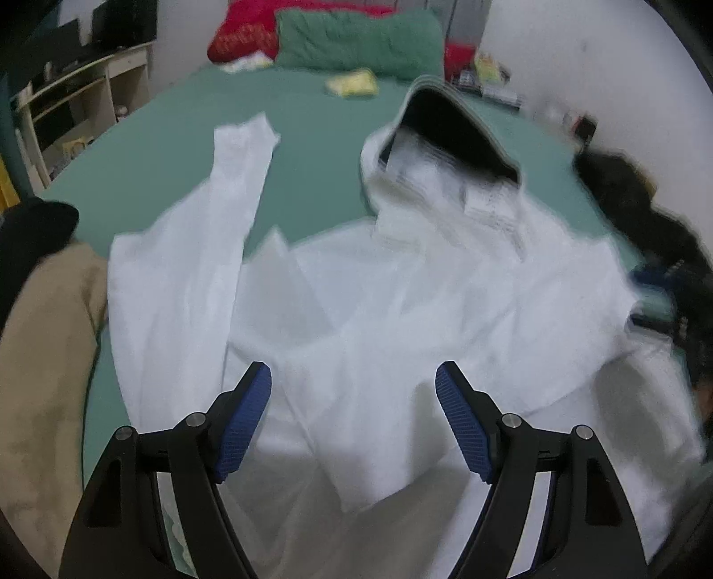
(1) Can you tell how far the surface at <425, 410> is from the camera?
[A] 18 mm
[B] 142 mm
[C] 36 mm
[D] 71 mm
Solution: [B] 142 mm
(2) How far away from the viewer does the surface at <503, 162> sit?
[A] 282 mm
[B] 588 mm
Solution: [A] 282 mm
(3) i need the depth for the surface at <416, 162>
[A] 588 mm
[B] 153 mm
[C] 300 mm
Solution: [C] 300 mm
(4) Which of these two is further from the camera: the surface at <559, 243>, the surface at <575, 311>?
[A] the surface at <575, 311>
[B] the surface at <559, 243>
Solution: [B] the surface at <559, 243>
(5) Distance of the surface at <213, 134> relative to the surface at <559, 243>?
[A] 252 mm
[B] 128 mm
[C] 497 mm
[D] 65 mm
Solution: [C] 497 mm
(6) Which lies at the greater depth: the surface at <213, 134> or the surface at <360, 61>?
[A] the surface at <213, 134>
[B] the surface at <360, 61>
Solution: [B] the surface at <360, 61>
